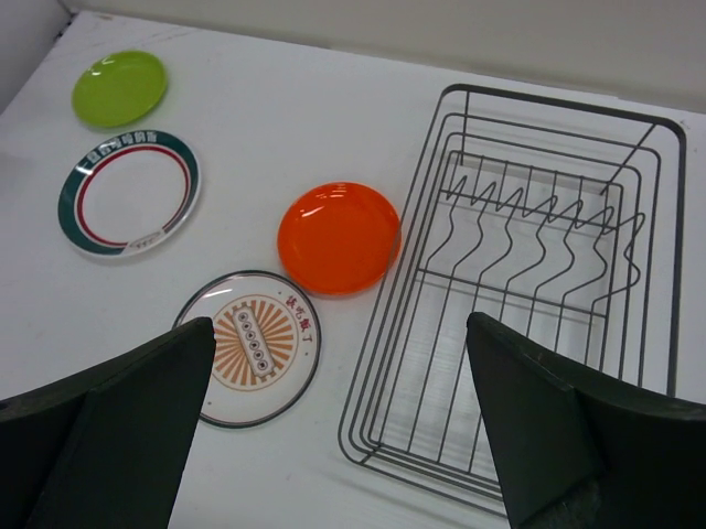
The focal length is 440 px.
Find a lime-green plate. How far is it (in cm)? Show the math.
Location: (124, 85)
Endpoints: (75, 110), (163, 67)
Size in the image = sqrt((163 - 75)^2 + (110 - 67)^2) = 98 px
Real size ≈ 15.0 cm
Distance = focal length * real size / size in the image = 440 * 15.0 / 98 = 67.3 cm
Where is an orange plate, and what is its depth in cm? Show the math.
Location: (337, 237)
Endpoints: (278, 238), (396, 238)
Size in the image = 396 - 278 = 118 px
Real size ≈ 14.4 cm
Distance = focal length * real size / size in the image = 440 * 14.4 / 118 = 53.7 cm
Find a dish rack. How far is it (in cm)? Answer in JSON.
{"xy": [543, 214], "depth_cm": 53.1}
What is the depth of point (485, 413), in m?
0.128
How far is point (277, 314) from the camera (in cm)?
51.1
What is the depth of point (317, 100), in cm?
63.3
